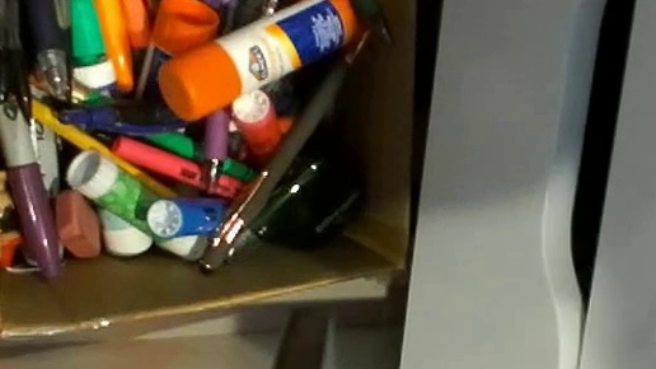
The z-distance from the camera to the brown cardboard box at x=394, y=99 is 45.4 cm.
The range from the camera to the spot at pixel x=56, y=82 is 38.3 cm.
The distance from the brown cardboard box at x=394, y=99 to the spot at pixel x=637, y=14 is 14.6 cm.
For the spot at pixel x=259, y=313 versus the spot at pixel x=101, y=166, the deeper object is the spot at pixel x=259, y=313.
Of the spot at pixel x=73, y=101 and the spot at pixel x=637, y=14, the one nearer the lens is the spot at pixel x=637, y=14.
